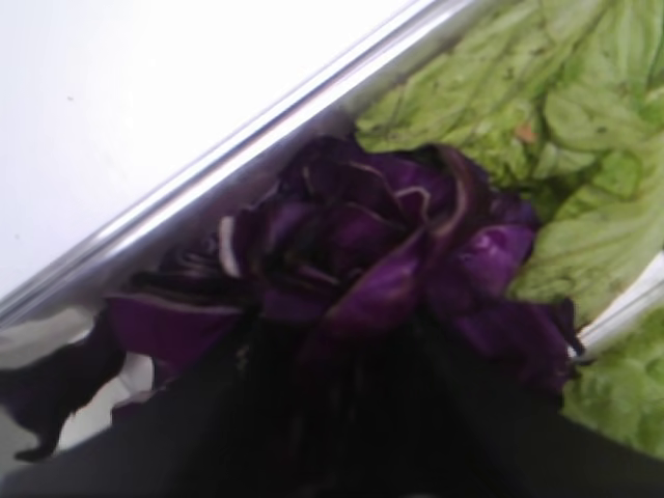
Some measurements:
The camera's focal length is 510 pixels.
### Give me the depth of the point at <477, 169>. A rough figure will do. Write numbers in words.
Twelve centimetres

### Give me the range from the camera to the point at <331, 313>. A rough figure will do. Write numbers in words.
Ten centimetres

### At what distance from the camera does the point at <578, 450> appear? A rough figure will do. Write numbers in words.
Six centimetres

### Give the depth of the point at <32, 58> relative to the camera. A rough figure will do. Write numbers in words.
Fourteen centimetres

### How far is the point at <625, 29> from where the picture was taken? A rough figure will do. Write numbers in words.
Eleven centimetres

